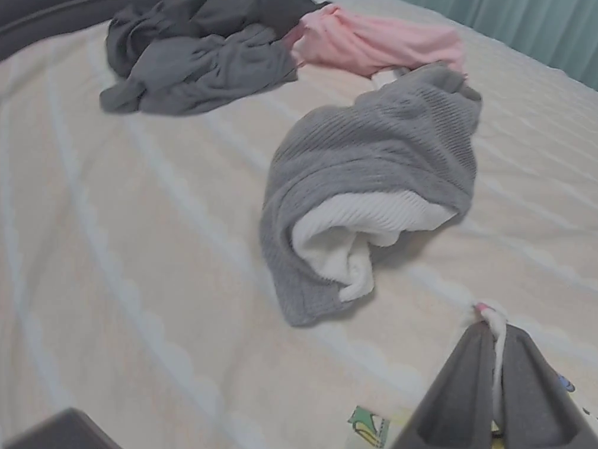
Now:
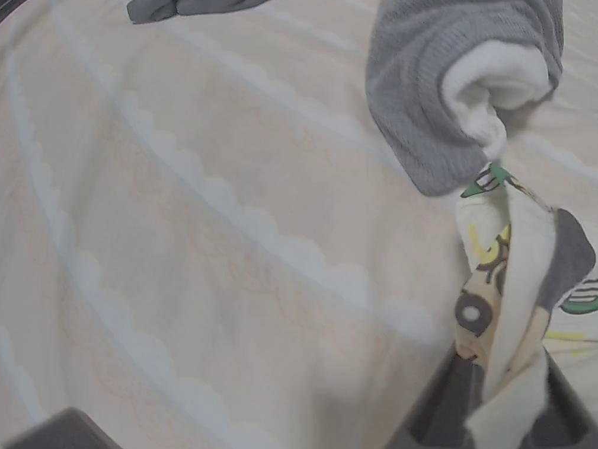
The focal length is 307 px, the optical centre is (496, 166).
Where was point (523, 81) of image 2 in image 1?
[377, 228]
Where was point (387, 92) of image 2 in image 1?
[267, 227]
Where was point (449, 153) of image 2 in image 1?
[308, 292]
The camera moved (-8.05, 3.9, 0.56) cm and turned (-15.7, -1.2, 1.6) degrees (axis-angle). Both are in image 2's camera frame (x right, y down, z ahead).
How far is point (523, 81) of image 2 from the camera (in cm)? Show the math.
Match in image 1: (377, 228)
Lens distortion: small
With the camera's turn undone = (377, 228) rotated by (15.7, 1.2, -1.6) degrees = (387, 146)
Disparity in x = 387 - 523 = -136 px
Pixels from centre = 387 - 496 = -109 px
Depth = (focal length · move right - pixels from centre · move ahead) / disparity = (307 · (-8.05) - (-109) · 0.56) / (-136) = (-2471.35 - (-61.04)) / (-136) = -2410.31 / (-136) = 17.7 cm
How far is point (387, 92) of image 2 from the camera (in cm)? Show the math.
Match in image 1: (267, 227)
Lens distortion: too large to triangulate
Estimated depth ≈ 17.1 cm
